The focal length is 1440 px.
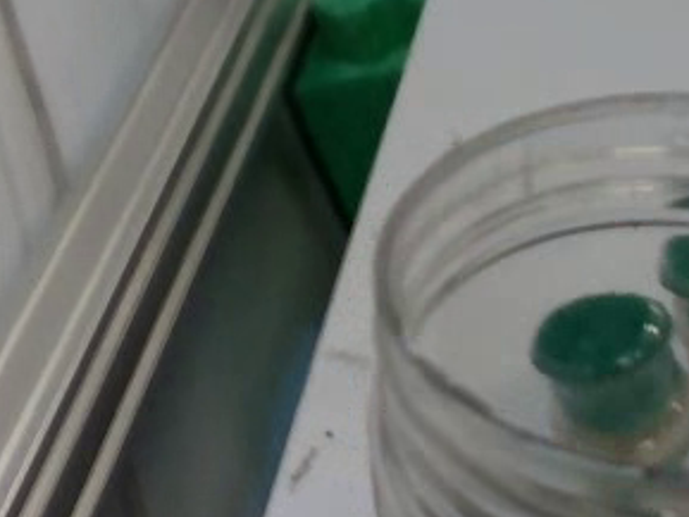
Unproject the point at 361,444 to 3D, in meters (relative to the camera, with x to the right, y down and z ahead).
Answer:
(0.006, 0.067, 0.516)

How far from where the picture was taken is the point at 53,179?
77.5 cm

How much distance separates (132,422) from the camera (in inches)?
26.44

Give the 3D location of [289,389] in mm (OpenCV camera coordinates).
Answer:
(-40, 96, 1048)

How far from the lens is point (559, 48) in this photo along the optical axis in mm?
669

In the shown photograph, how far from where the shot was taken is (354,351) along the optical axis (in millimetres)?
558

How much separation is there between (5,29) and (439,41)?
0.23 metres

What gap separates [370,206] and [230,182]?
18.6cm

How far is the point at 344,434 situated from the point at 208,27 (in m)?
0.39

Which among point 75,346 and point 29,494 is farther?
point 75,346

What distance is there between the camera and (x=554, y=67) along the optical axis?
0.66 meters

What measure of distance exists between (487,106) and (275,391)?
1.369ft

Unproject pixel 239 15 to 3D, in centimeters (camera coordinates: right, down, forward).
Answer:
(-6.1, -14.2, 85.0)

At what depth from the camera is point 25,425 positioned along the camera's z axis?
61.4 centimetres

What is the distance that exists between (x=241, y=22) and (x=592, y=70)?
268 mm

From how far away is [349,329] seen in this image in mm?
568

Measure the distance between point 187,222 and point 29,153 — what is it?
0.316 ft

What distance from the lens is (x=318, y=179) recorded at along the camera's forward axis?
3.725 ft

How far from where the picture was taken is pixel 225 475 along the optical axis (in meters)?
0.92
